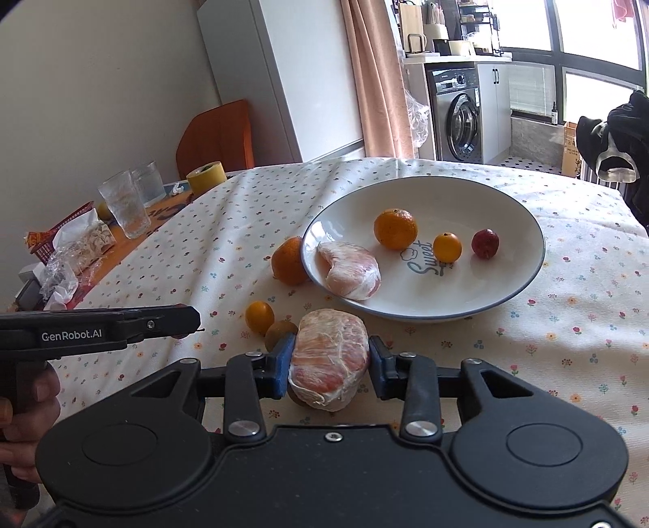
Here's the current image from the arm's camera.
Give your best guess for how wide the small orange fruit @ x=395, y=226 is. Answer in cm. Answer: 3.8 centimeters.
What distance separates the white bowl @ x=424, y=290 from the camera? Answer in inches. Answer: 9.1 inches.
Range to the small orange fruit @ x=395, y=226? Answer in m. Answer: 0.260 meters.
